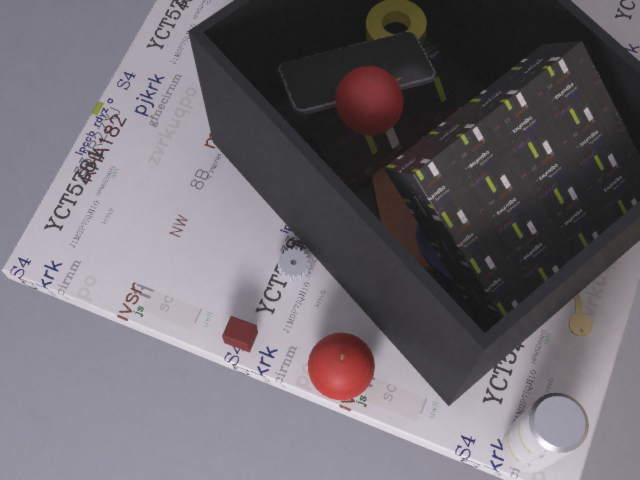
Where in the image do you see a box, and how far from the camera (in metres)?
(521, 177), 0.832 metres

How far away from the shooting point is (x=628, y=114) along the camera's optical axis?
2.935 ft

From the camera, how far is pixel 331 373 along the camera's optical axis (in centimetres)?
90.1

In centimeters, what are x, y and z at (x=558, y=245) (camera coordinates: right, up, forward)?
(22.2, -0.5, 85.8)

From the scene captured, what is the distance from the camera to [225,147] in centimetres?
102.9

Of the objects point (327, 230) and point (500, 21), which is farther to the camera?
point (500, 21)

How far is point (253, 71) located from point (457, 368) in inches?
15.09

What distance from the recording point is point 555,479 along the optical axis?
0.92 meters

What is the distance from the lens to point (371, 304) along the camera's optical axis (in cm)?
94.3

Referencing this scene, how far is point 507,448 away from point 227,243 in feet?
1.21

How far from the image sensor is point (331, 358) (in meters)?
0.90

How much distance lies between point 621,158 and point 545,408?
0.813 feet

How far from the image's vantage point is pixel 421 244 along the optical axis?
0.95 meters

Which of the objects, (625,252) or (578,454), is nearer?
(578,454)

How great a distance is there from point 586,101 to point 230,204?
0.40 metres

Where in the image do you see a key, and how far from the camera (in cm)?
(580, 320), 98.0 cm

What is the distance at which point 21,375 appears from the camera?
1825 millimetres

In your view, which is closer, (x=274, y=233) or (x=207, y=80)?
(x=207, y=80)

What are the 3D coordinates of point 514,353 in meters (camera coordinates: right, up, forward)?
(0.205, -0.120, 0.970)
